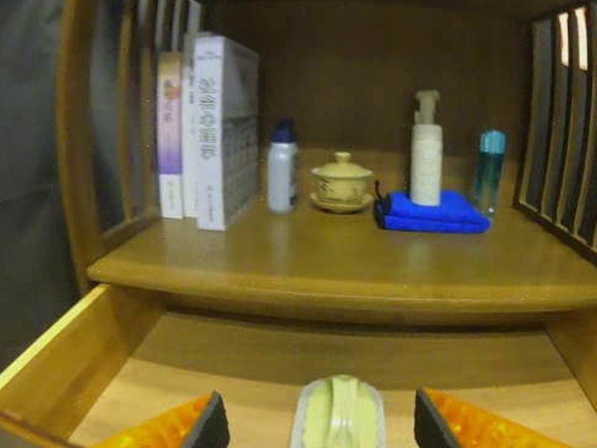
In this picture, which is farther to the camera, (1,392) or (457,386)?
(457,386)

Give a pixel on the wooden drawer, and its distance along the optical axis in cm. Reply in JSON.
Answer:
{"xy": [73, 360], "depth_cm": 28.0}

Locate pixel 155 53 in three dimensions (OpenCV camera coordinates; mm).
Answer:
(-176, -238, 424)

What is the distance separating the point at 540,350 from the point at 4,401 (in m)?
0.52

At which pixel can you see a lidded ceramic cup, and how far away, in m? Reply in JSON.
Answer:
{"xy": [342, 183], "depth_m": 0.517}

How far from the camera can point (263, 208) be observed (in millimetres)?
557

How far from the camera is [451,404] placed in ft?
0.42

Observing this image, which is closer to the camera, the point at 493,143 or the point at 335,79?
the point at 493,143

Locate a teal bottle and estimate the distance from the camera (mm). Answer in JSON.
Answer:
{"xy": [492, 167], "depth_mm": 508}

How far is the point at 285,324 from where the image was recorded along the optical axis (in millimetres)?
454

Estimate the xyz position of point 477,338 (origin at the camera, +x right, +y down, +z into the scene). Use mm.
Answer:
(211, 155, 420)

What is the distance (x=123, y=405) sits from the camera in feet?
0.99

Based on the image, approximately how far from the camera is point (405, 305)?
31.2 cm

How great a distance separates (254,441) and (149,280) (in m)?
0.18

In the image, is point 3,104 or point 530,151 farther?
point 3,104

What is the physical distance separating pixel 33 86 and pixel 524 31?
1018 millimetres

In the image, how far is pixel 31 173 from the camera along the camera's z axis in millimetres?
761

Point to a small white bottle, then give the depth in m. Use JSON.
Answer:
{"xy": [282, 167], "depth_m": 0.508}

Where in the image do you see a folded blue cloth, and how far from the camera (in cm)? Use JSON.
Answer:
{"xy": [434, 215], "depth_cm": 48.5}

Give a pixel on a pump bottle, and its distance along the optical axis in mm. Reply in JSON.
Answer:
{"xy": [425, 150], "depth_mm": 530}

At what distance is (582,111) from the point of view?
0.40 metres

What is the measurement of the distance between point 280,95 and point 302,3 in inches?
7.25

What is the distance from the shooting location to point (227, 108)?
435mm
